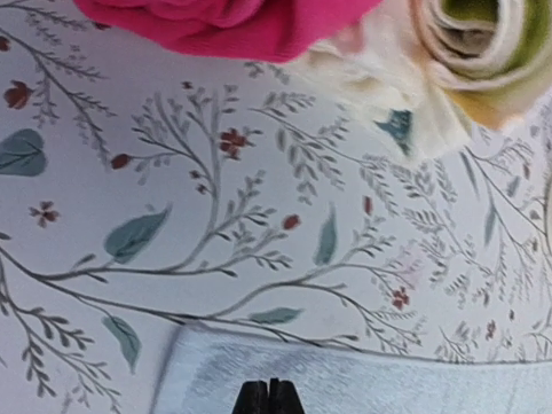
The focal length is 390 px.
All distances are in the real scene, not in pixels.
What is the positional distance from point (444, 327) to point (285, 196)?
0.16 meters

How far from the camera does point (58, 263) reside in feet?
0.45

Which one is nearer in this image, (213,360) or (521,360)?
(213,360)

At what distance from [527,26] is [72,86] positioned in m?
0.20

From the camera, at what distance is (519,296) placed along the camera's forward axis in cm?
30.7

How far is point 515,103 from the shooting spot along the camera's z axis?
128 mm

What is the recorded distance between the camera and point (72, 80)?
140mm

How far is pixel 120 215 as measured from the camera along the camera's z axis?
0.493 ft

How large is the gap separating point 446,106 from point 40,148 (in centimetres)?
19.3

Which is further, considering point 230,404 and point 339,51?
point 230,404

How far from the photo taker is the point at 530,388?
1.108 feet

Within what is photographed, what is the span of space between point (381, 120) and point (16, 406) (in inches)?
9.05

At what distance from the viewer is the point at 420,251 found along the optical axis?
0.23 meters

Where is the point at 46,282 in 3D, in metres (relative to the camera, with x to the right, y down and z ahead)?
(-0.091, 0.031, 0.135)

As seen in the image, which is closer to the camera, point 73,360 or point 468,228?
point 73,360

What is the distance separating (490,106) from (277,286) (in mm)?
126

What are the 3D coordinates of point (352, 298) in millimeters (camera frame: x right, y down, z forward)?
(42, 50, 207)

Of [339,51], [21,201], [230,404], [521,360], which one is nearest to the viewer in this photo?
[21,201]

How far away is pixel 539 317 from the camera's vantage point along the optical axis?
0.34 m

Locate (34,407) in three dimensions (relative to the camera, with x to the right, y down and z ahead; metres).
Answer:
(-0.101, 0.086, 0.129)

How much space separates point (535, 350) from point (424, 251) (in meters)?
0.24

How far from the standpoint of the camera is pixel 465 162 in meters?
0.26

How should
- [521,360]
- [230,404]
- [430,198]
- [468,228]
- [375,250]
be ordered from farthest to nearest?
1. [521,360]
2. [468,228]
3. [430,198]
4. [375,250]
5. [230,404]
